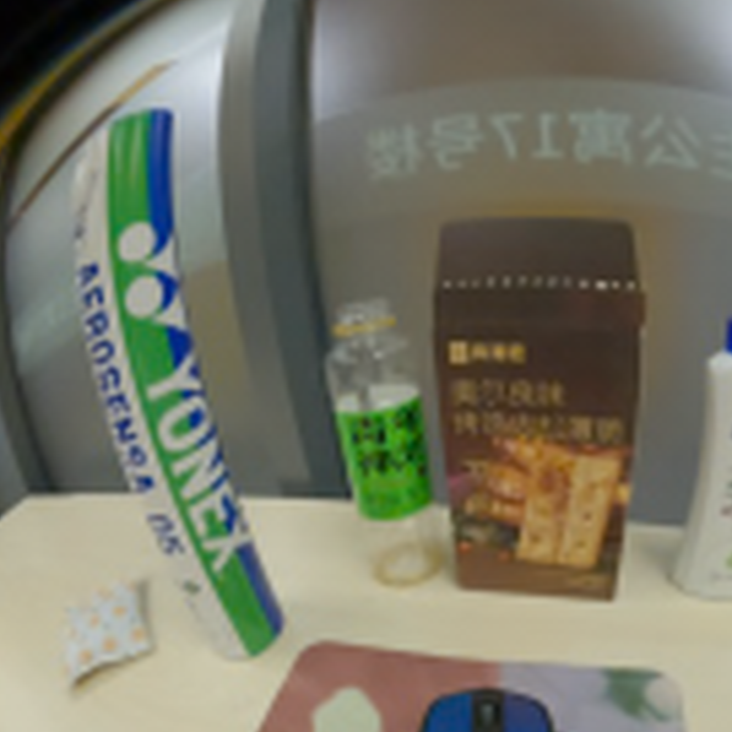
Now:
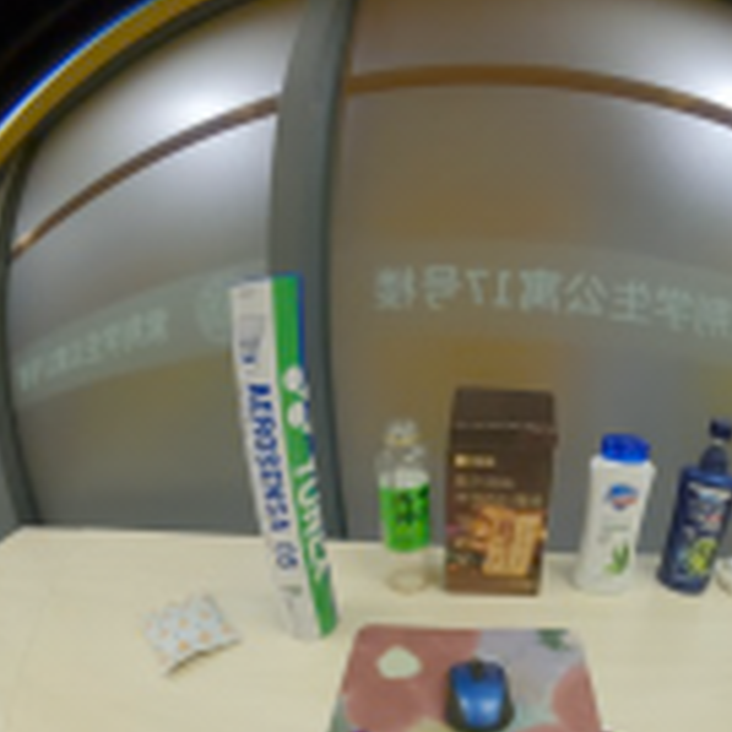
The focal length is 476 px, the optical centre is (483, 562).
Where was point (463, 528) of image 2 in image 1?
[476, 479]
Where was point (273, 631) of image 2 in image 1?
[196, 640]
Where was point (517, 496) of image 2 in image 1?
[573, 420]
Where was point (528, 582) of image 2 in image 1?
[598, 578]
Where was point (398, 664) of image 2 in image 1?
[346, 722]
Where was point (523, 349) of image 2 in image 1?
[587, 214]
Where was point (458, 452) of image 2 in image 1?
[453, 338]
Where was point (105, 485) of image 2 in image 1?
[98, 444]
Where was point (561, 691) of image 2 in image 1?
out of view
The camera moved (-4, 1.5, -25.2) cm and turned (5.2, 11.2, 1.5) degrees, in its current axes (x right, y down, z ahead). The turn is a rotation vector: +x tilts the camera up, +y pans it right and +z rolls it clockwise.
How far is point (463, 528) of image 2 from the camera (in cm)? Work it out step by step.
In image 1: (476, 479)
Lens distortion: small
Without the rotation = (476, 479) rotated by (-5.2, -11.2, -1.5) degrees = (380, 523)
Disparity in x = 380 − 463 = -83 px
Pixels from centre = 380 − 483 = -103 px
Depth = (focal length × move right − pixels from centre × move ahead) / disparity = (476 × (-4) − (-103) × (-25.2)) / (-83) = (-1904 − 2595.6) / (-83) = -4499.6 / (-83) = 54.2 cm
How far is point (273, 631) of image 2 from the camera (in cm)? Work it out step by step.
In image 1: (196, 640)
Lens distortion: too large to triangulate
Depth ≈ 52.5 cm
